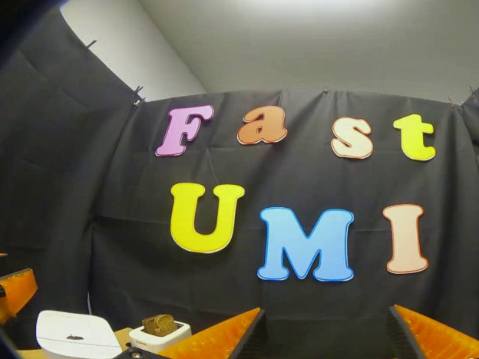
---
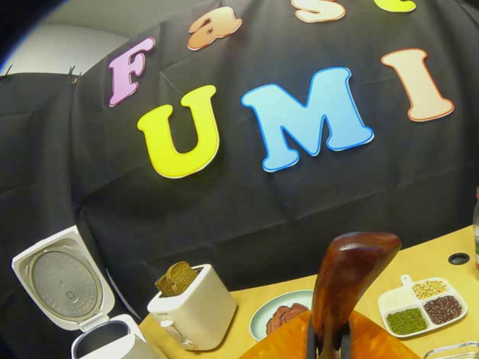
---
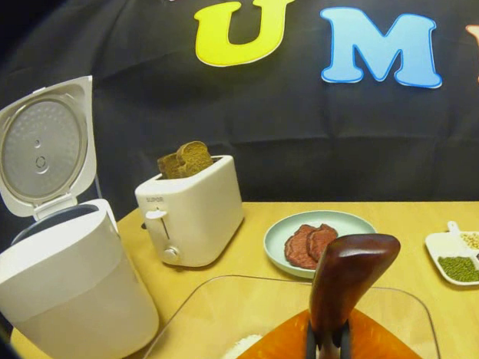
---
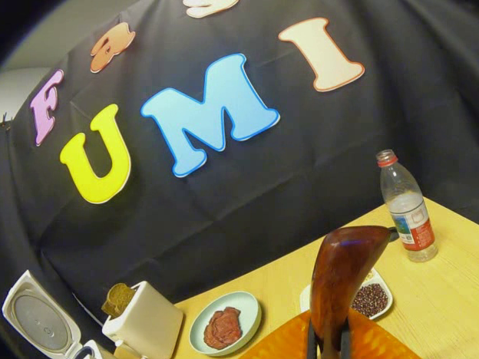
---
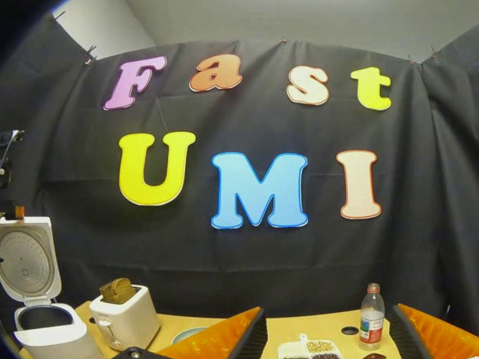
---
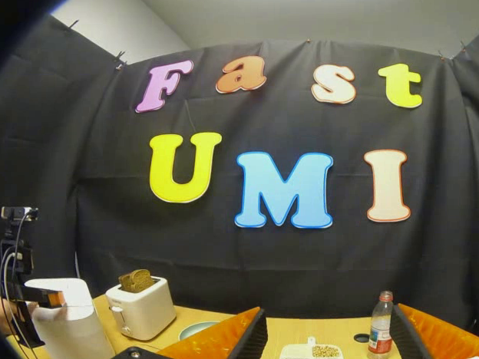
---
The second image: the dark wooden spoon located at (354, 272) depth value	8 centimetres
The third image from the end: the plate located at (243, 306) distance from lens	48 centimetres
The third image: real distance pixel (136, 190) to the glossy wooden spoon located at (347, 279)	39 centimetres
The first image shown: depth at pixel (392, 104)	107 centimetres
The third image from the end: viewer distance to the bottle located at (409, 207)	29 centimetres
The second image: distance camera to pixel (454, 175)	54 centimetres
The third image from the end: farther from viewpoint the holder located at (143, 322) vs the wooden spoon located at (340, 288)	the holder
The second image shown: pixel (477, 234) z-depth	27 centimetres
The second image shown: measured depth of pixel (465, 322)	20 centimetres
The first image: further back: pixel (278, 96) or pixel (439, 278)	pixel (278, 96)
